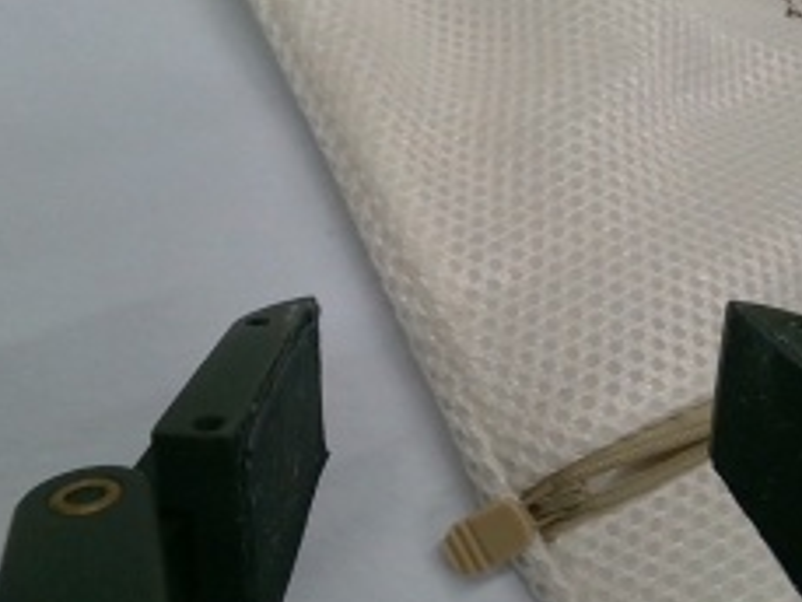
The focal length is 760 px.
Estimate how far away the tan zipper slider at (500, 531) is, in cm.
15.9
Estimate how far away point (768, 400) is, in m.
0.094
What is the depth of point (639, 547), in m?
0.167
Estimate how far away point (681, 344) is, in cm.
18.8
